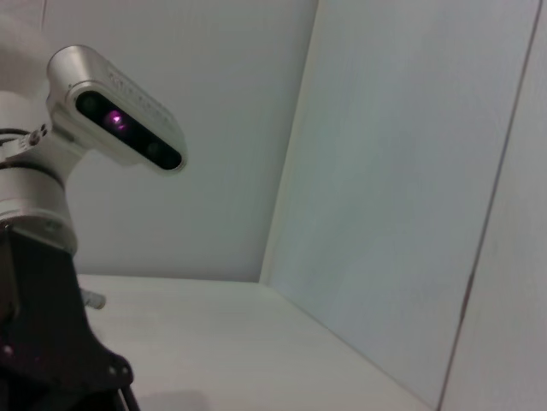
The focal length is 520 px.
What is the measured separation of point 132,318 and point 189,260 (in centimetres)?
18.3

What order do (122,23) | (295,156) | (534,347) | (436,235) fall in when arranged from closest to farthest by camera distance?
(534,347) → (436,235) → (122,23) → (295,156)

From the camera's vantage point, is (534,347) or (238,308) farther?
(238,308)

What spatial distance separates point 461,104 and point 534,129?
0.091 meters

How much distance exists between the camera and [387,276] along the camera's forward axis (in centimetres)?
61.1

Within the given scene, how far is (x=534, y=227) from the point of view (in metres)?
0.460

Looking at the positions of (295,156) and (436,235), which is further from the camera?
(295,156)

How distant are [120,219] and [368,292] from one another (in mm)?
353

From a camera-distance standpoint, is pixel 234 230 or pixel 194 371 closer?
pixel 194 371

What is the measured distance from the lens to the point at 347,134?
2.302ft

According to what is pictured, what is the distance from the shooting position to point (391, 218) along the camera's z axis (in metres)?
0.614

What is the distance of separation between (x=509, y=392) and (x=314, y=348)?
234mm

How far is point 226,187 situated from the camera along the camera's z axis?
2.589 feet

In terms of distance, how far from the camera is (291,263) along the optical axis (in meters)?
0.787

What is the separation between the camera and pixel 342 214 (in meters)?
0.695

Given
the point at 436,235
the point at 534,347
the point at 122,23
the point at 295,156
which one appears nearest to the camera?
the point at 534,347

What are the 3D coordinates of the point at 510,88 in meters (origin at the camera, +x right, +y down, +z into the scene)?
(0.218, -0.112, 0.494)

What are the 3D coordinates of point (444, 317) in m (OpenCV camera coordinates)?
(0.170, 0.113, 0.535)

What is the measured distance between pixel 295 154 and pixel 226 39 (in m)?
0.198

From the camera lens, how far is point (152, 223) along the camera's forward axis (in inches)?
29.43

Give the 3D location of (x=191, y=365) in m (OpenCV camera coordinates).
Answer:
(-0.090, 0.162, 0.533)

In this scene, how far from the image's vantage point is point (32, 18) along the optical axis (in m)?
0.619

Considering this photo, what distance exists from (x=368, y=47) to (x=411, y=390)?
425 millimetres
